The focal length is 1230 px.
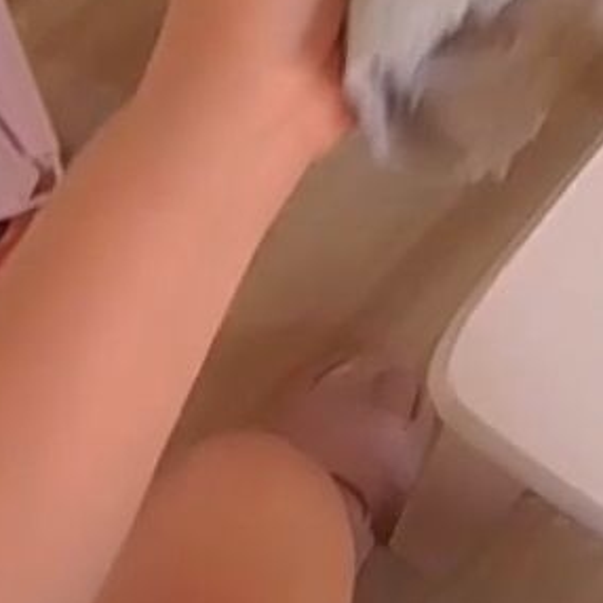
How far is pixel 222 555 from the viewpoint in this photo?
0.44m

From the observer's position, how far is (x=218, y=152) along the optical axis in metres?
0.29

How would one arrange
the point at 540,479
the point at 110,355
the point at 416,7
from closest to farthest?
the point at 416,7
the point at 110,355
the point at 540,479

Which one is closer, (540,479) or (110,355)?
(110,355)

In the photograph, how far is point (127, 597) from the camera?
1.428ft

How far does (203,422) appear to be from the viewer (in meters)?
0.95

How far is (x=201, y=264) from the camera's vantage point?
309 mm

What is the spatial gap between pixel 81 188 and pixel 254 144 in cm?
4.5

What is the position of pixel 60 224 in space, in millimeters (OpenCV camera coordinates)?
(-60, -19, 308)

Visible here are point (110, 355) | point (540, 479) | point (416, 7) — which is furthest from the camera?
point (540, 479)

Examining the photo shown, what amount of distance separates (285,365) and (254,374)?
25 millimetres

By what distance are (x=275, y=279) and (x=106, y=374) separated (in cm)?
65.1

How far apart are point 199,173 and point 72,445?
0.08m

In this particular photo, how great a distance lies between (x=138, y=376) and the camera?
316mm

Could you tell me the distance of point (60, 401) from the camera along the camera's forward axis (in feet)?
1.02

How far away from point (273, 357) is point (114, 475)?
24.83 inches

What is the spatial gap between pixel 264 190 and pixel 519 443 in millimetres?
188

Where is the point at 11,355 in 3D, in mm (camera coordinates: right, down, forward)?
(-72, 13, 312)

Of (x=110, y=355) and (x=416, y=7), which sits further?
(x=110, y=355)

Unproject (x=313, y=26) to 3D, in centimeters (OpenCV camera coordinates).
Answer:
(0.3, -6.3, 28.3)

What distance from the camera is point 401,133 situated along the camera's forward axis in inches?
13.09

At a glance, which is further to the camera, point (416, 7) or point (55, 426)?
point (55, 426)

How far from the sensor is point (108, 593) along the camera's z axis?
0.43m
